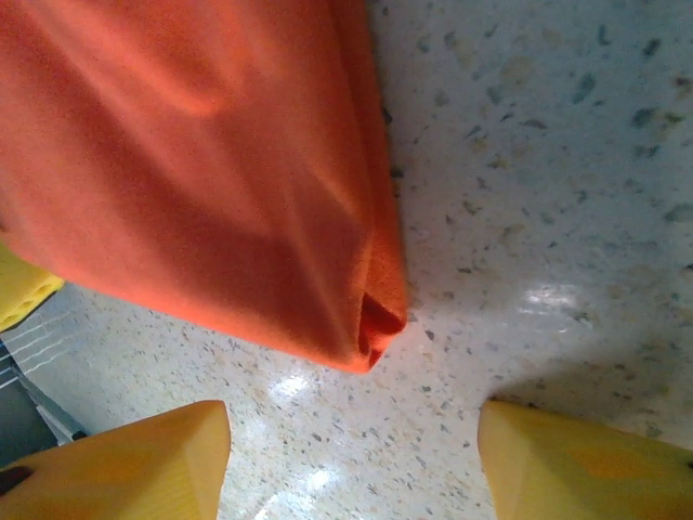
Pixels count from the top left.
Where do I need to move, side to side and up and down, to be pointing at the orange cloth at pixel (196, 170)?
Left by 3.6 cm, up by 4.9 cm.
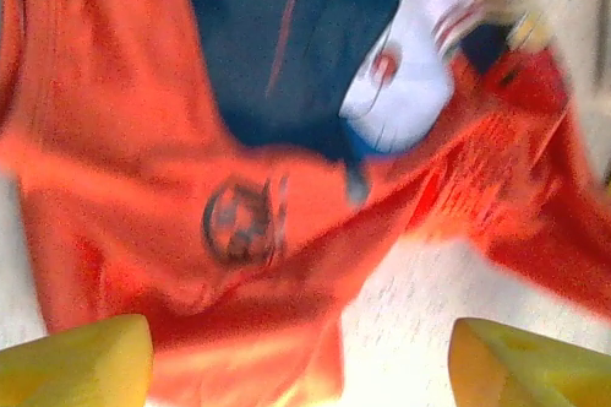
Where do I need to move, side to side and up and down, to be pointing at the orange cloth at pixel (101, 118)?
Left by 8.1 cm, up by 0.3 cm.
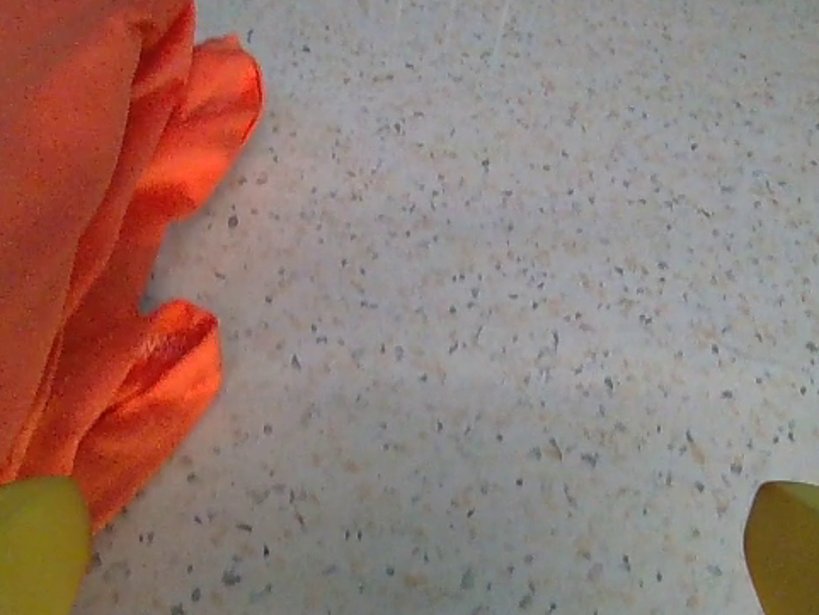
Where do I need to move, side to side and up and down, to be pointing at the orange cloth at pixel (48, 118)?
Left by 8.1 cm, up by 3.8 cm.
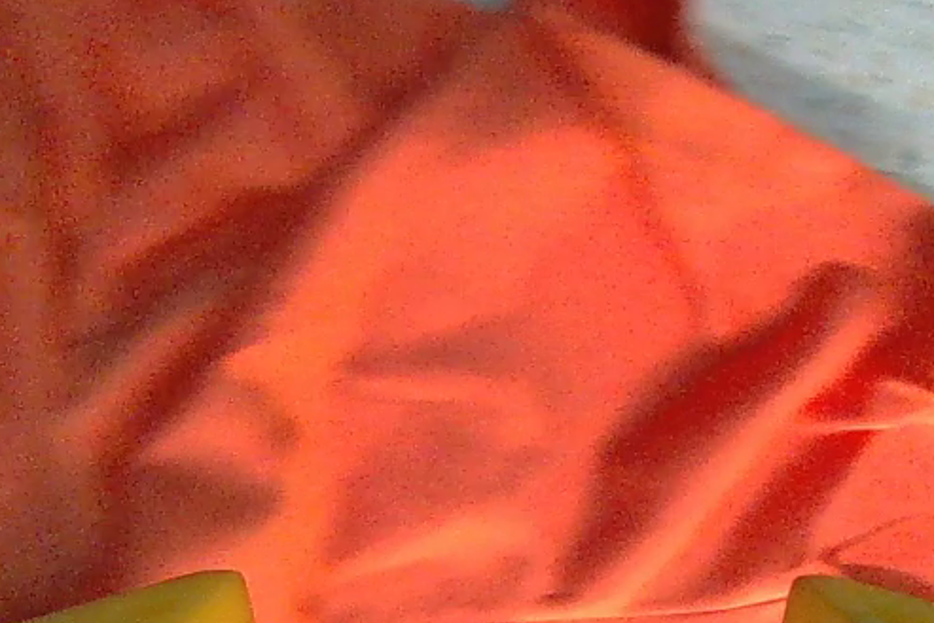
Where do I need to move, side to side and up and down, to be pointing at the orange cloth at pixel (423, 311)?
Left by 2.0 cm, up by 0.8 cm.
